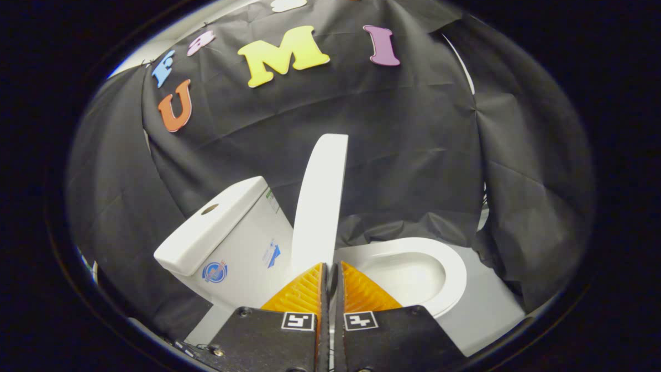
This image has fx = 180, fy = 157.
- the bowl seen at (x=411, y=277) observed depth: 440 mm
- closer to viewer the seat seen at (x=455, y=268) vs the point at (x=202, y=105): the seat seen at (x=455, y=268)
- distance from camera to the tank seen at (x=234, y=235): 290 mm
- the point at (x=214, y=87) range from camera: 649 mm
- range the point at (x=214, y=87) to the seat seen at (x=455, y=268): 1333 mm
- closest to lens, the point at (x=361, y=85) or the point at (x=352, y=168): the point at (x=361, y=85)
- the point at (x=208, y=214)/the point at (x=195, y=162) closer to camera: the point at (x=208, y=214)
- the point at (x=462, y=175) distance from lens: 789 mm
